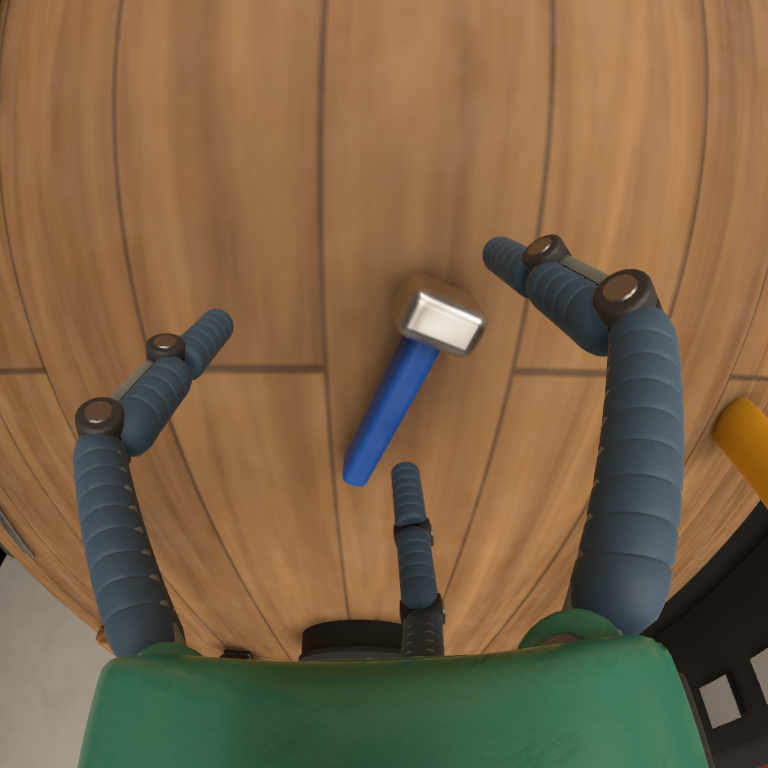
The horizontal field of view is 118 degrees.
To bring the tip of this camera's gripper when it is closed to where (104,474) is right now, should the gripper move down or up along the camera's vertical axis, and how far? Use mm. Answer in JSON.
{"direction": "down", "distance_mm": 31}

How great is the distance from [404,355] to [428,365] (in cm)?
1.4

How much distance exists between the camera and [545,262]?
0.098m

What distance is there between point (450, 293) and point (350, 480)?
13.6 centimetres

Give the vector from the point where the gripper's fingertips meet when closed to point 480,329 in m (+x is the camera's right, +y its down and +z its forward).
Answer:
(0.051, -0.015, 0.008)

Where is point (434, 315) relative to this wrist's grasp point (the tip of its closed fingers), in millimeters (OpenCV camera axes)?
(28, -21, 2)

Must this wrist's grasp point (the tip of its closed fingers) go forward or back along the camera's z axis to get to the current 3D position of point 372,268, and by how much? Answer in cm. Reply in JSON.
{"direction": "forward", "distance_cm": 2.7}

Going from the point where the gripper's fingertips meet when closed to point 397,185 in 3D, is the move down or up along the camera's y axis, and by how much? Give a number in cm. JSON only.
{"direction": "up", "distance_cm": 9.0}

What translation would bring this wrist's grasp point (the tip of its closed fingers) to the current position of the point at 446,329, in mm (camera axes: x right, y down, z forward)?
(34, -15, 6)

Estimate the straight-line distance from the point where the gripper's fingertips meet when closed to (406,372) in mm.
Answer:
35

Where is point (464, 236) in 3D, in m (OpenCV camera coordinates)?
(0.043, -0.079, 0.185)

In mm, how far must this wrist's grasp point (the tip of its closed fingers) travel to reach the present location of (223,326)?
67

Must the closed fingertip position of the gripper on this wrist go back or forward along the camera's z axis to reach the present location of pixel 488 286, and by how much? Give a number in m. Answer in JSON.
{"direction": "forward", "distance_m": 0.034}

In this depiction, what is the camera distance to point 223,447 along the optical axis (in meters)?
0.258

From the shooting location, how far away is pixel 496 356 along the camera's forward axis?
225 millimetres

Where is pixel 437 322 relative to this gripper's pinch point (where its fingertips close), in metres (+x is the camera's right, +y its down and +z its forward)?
(0.030, -0.018, 0.004)

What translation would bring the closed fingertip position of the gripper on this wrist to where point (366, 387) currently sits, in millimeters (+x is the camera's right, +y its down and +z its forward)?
(-6, 13, 67)

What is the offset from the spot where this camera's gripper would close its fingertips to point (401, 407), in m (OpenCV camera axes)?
(0.015, 0.024, 0.042)

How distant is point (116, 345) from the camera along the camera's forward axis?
209 millimetres

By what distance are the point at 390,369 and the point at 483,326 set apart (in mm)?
61
